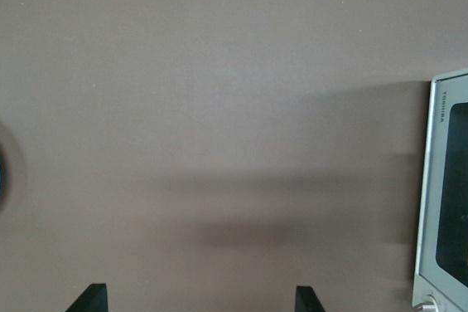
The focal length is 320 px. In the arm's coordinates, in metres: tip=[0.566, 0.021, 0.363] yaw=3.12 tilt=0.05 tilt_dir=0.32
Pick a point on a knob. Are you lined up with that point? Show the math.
Knob: at (426, 307)
Spot straight below the gripper: (232, 176)
Offset right in the picture ≈ 0.276 m
Offset up in the picture ≈ -0.178 m
Picture right, in the arm's axes = (cos(yaw), sin(yaw)) = (cos(3.12), sin(3.12)) = (-1.000, 0.022)
Picture up, in the arm's axes = (-sin(yaw), cos(yaw)) = (-0.022, -1.000)
Move = offset right × picture right + offset up × picture up = 0.276 × (-1.000, 0.022) + (-0.178) × (-0.022, -1.000) = (-0.272, 0.184) m
Goal = tip + move = (0.566, 0.021) + (-0.272, 0.184) = (0.294, 0.205) m
Distance to move = √((-0.272)² + 0.184²) = 0.328 m
Lined up (within 0.02 m)? 0.328 ≥ 0.02, so no
